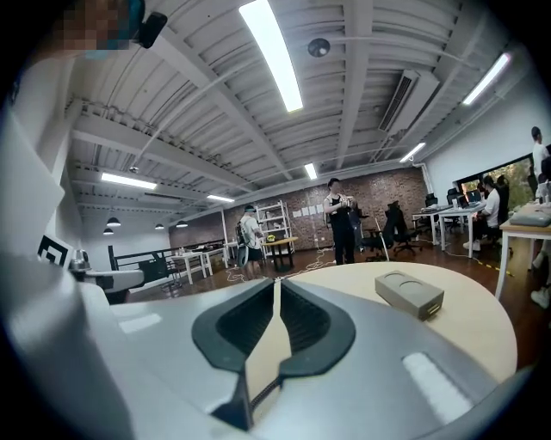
- Which lies at a shorter distance from the camera: pixel (x=292, y=189) or pixel (x=265, y=270)?
- pixel (x=265, y=270)
- How far back from the lens is pixel (x=220, y=131)? Answer in meters.
- 1.98 m
- So how far is pixel (x=265, y=270) from pixel (x=191, y=237)? Answer in meters.
- 3.61 m
- How far is pixel (x=318, y=180) from where the picture was taken? Answer in meters.
- 4.43 m
- For this image, determine the depth of pixel (x=212, y=150). Answer in meters.
- 2.44 m
- what is distance of pixel (x=281, y=184) to the camera
Answer in meters.
- 4.49 m
- Is pixel (x=191, y=237) at less than 3 m from the camera? Return a boolean.
- false
